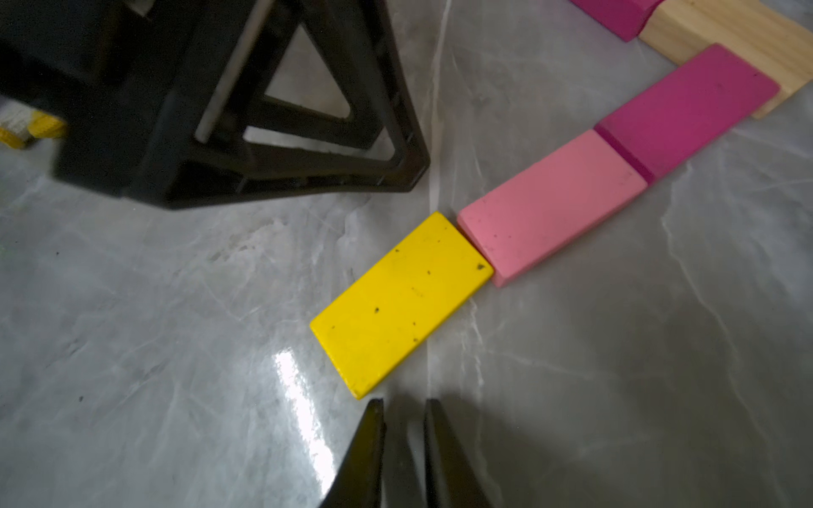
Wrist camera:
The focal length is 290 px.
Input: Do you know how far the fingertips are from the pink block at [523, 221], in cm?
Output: 7.4 cm
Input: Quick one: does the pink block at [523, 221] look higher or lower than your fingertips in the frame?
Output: higher
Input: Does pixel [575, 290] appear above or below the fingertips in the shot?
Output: above
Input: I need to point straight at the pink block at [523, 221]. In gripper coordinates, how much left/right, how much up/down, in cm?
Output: 4.1 cm right, 5.2 cm up
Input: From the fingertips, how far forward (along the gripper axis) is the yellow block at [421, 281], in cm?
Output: 2.2 cm
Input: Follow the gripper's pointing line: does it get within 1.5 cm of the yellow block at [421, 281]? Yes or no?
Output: no
